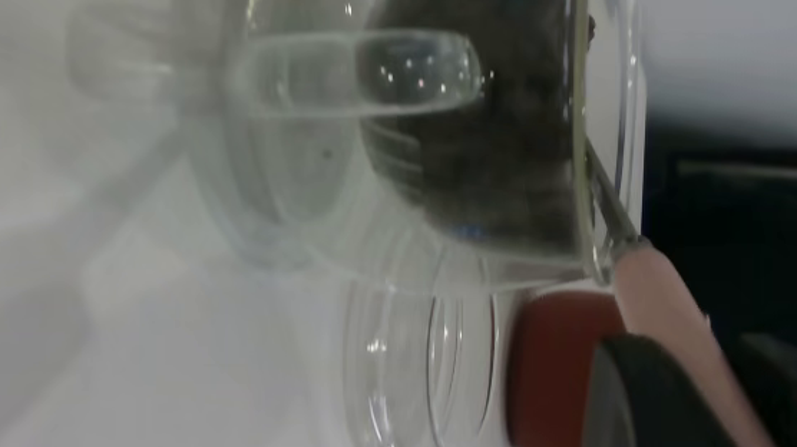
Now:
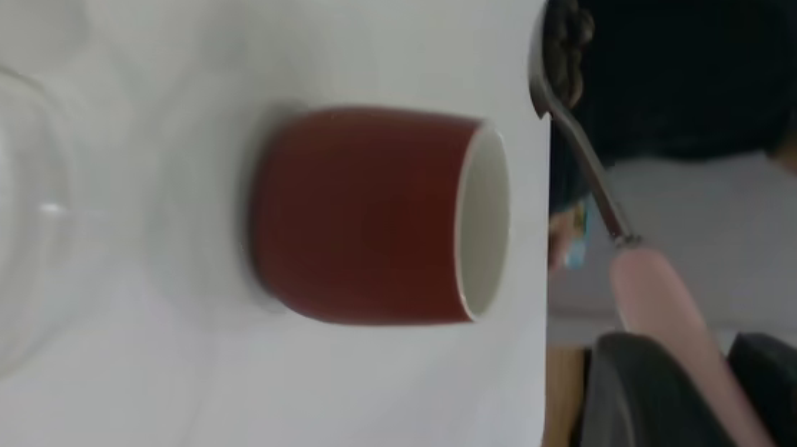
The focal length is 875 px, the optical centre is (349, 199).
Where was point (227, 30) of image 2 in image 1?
hidden
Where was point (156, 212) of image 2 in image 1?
[471, 364]
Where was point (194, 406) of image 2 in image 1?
out of view
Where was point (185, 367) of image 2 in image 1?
out of view
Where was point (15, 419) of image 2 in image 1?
out of view
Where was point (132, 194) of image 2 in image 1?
[464, 346]
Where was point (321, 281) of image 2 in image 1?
[578, 437]
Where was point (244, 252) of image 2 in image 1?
[502, 408]
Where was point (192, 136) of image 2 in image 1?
[488, 307]
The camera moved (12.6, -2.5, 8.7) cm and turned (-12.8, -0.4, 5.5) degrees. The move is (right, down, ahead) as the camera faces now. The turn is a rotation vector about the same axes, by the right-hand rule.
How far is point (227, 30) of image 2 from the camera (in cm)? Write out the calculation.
In image 1: hidden, so can't triangulate
Estimated depth ≈ 34.0 cm
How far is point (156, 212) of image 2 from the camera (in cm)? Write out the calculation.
In image 1: (471, 364)
Lens distortion: small
Without the rotation = (471, 364) rotated by (12.8, 0.4, -5.5) degrees = (481, 154)
Parallax in x = 481 - 156 = 325 px
Pixels from centre = 481 - 349 = 132 px
Depth = (focal length × move right - pixels from centre × move ahead) / parallax = (875 × 12.6 - 132 × 8.7) / 325 = (11025 - 1148.4) / 325 = 9876.6 / 325 = 30.4 cm
